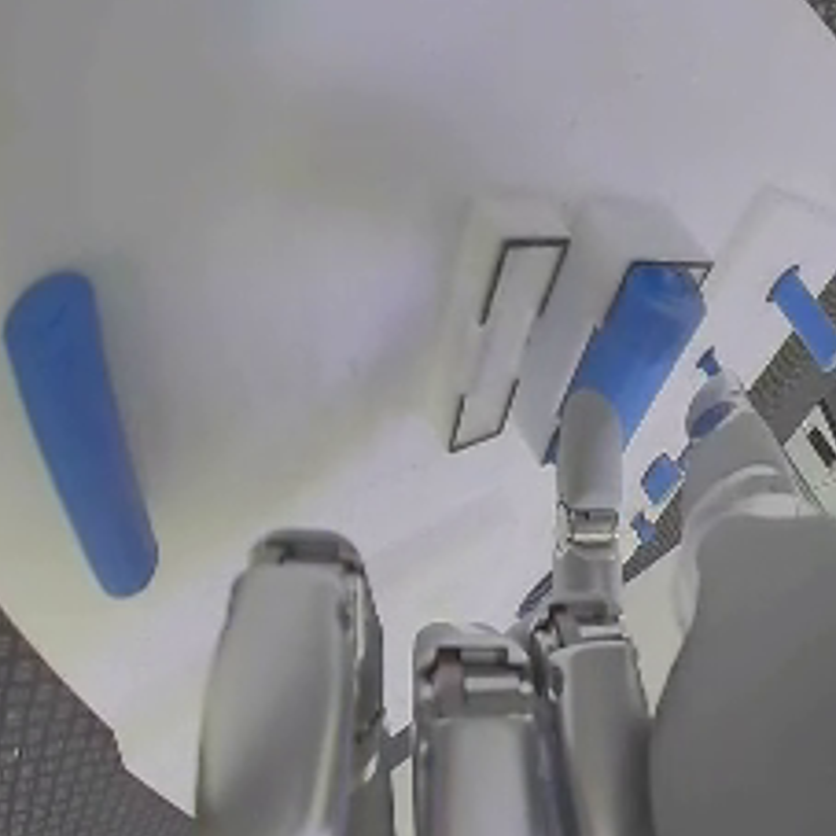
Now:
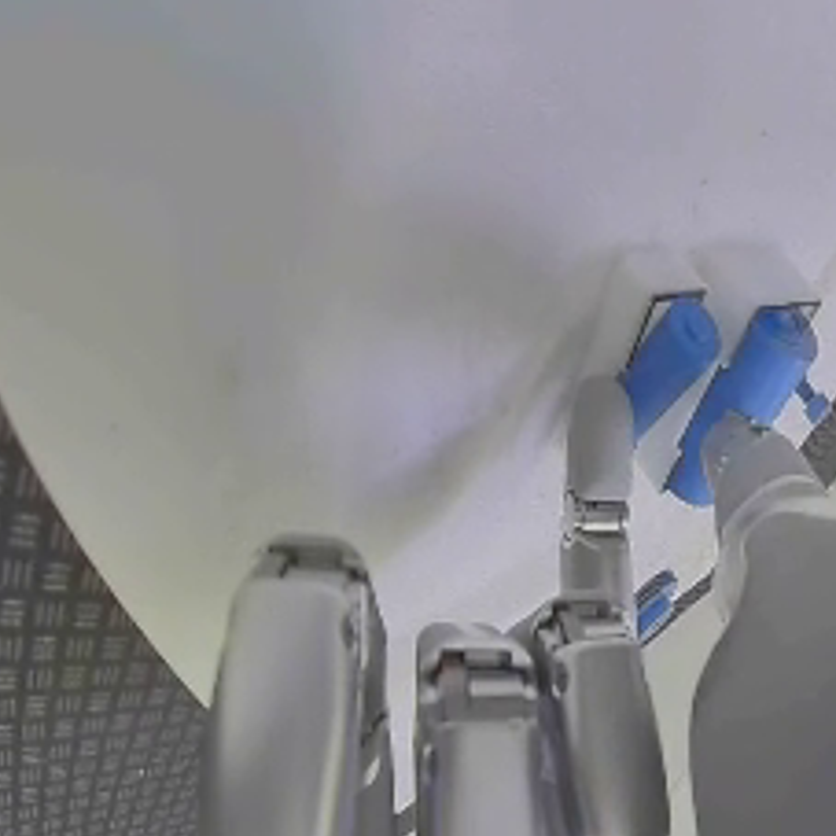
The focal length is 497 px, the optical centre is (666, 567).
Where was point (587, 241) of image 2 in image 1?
[438, 183]
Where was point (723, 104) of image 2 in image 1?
[592, 42]
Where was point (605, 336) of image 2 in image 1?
[465, 288]
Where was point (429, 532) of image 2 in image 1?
[288, 496]
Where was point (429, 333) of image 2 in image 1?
[265, 278]
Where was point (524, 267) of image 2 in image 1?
[367, 208]
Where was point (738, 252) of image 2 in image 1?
[621, 207]
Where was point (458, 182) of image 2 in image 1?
[287, 117]
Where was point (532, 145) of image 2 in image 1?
[367, 77]
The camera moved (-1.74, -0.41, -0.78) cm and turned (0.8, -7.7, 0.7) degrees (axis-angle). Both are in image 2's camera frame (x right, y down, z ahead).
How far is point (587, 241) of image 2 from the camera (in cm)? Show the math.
Same point in image 1: (438, 183)
Lens distortion: too large to triangulate
Estimated depth ≈ 9.3 cm
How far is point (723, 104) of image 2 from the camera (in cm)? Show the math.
Same point in image 1: (592, 42)
Lens distortion: too large to triangulate
Estimated depth ≈ 8.8 cm
